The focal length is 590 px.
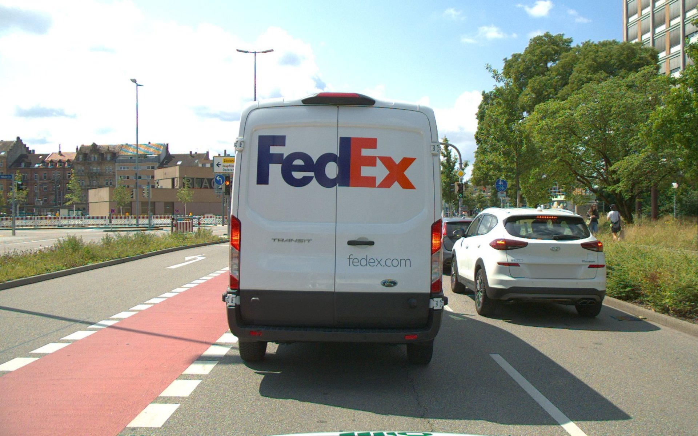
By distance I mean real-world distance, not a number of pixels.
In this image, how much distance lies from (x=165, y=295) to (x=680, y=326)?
8.38 metres

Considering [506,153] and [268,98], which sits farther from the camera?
[506,153]

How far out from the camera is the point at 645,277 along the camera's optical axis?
982cm

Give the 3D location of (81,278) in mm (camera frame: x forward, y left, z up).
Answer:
(13038, 6073, -1365)

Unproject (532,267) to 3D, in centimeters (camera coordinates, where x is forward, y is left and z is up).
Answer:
(855, -259, -73)

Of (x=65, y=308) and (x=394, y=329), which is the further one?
(x=65, y=308)

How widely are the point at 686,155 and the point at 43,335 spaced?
58.6 ft

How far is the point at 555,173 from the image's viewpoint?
112 ft

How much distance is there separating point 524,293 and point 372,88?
180 inches

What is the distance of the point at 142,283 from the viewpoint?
1246cm

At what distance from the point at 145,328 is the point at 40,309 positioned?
235 centimetres

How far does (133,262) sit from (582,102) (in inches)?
962

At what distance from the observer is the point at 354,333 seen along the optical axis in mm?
5043

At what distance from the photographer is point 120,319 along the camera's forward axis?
8.34 meters

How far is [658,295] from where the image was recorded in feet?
30.3

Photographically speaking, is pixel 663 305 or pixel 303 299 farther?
pixel 663 305

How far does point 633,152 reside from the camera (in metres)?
32.2

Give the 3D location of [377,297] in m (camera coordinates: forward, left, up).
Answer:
(5.09, -0.19, -0.69)

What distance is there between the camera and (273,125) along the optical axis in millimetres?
5274

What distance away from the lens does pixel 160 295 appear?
10.7m

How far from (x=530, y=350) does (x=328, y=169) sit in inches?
134

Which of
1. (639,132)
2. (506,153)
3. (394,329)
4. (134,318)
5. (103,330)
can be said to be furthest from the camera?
(506,153)

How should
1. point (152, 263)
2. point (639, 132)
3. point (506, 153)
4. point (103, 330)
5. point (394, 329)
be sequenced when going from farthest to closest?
point (506, 153) → point (639, 132) → point (152, 263) → point (103, 330) → point (394, 329)
